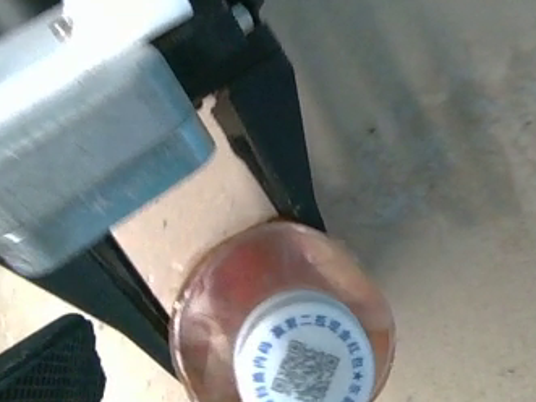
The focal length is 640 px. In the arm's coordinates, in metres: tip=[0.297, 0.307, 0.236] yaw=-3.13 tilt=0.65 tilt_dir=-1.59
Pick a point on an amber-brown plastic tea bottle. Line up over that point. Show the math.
Amber-brown plastic tea bottle: pixel (282, 336)
Spot straight below the gripper: (355, 311)
Error right in the picture ≈ -0.016 m
Error up in the picture ≈ -0.004 m
Picture right, in the arm's axes = (cos(yaw), sin(yaw)) = (cos(-3.13), sin(-3.13)) = (-1.000, -0.012)
Picture up, in the arm's axes = (-sin(yaw), cos(yaw)) = (0.012, -1.000)
Move = error right × picture right + error up × picture up = -0.016 × (-1.000, -0.012) + (-0.004) × (0.012, -1.000) = (0.016, 0.004) m
Goal = tip + move = (0.297, 0.307) + (0.016, 0.004) = (0.313, 0.311) m
Distance to move = √(0.016² + 0.004²) = 0.016 m
Already lined up (within 0.02 m)? 0.016 < 0.02, so yes
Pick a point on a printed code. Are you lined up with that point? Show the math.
Printed code: pixel (308, 368)
Spot straight below the gripper: (355, 311)
Error right in the picture ≈ -0.010 m
Error up in the picture ≈ -0.011 m
Picture right, in the arm's axes = (cos(yaw), sin(yaw)) = (cos(-3.13), sin(-3.13)) = (-1.000, -0.012)
Picture up, in the arm's axes = (-sin(yaw), cos(yaw)) = (0.012, -1.000)
Move = error right × picture right + error up × picture up = -0.010 × (-1.000, -0.012) + (-0.011) × (0.012, -1.000) = (0.010, 0.011) m
Goal = tip + move = (0.297, 0.307) + (0.010, 0.011) = (0.307, 0.318) m
Distance to move = √(0.010² + 0.011²) = 0.015 m
Lined up (within 0.02 m)? 0.015 < 0.02, so yes
